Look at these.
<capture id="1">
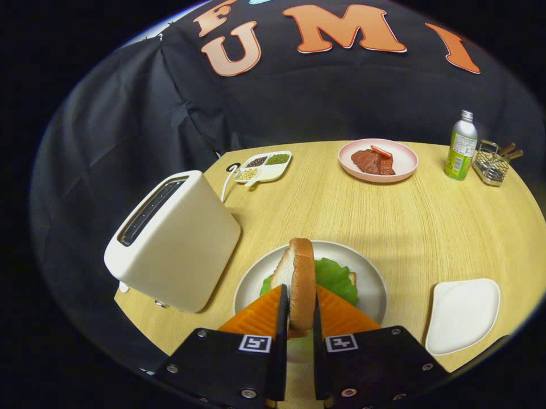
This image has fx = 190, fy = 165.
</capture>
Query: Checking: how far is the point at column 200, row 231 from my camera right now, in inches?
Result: 9.9 inches
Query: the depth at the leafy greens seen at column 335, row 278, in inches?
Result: 7.6 inches
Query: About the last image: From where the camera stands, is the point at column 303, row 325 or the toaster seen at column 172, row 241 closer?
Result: the point at column 303, row 325
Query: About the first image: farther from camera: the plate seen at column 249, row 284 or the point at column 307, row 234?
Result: the point at column 307, row 234
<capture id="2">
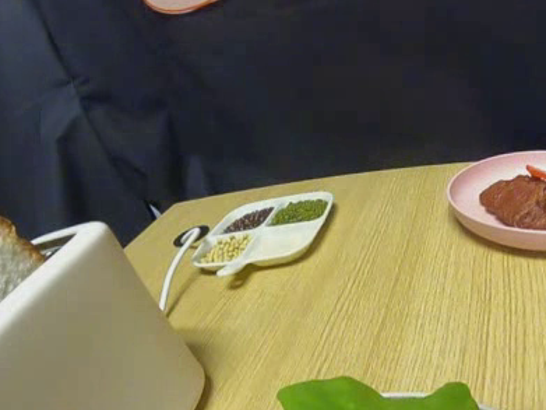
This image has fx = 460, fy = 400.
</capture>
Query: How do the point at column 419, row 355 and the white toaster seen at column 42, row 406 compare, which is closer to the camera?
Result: the white toaster seen at column 42, row 406
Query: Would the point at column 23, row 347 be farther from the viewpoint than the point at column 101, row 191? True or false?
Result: false
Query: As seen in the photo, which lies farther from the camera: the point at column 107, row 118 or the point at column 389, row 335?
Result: the point at column 107, row 118
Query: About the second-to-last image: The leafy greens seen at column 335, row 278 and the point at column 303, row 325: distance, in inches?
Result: 4.8 inches
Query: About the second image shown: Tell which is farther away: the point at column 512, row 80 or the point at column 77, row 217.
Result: the point at column 77, row 217
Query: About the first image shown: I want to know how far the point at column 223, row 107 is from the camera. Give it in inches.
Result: 31.5 inches
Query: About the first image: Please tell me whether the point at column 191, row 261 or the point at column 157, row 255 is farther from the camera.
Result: the point at column 191, row 261
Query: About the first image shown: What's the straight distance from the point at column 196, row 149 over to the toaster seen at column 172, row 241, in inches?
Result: 34.1 inches
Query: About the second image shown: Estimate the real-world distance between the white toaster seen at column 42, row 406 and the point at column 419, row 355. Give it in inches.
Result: 9.4 inches
